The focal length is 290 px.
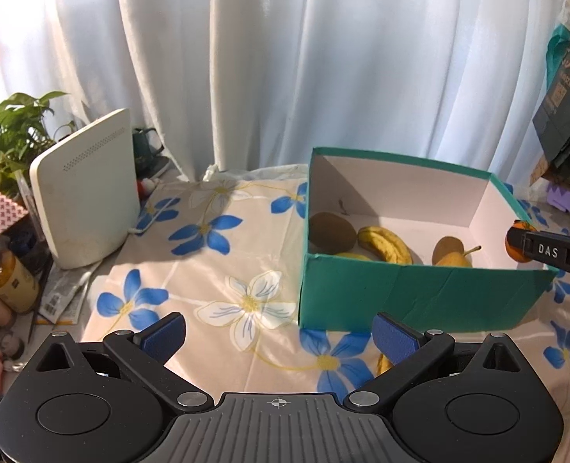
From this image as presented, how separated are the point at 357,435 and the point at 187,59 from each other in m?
0.555

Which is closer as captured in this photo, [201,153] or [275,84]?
[275,84]

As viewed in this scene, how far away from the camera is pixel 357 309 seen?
261 mm

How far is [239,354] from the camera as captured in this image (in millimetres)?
269

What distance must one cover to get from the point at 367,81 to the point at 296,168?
0.720ft

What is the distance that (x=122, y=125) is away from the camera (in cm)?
36.8

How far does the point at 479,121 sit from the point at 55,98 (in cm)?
96.1

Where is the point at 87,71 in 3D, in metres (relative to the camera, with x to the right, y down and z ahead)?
(-0.402, -0.337, 0.433)

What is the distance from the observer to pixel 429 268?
216mm

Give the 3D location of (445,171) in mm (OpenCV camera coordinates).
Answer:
(233, -89, 373)

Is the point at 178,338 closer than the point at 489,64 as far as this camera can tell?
Yes

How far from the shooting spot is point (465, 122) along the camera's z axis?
512 mm

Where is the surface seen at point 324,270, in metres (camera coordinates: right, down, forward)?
(0.032, 0.031, 0.232)

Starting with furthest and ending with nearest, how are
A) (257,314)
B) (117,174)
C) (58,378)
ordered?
(117,174) → (257,314) → (58,378)

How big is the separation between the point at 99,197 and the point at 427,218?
491mm

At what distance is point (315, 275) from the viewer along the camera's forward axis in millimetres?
237

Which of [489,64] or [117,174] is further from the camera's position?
[489,64]

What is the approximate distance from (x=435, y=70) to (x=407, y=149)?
0.623 feet

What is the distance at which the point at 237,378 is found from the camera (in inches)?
9.83

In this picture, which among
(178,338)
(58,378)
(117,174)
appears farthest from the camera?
(117,174)

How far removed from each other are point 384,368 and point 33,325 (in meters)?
0.453

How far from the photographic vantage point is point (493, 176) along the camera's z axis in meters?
0.352

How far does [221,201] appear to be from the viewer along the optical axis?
1.527ft
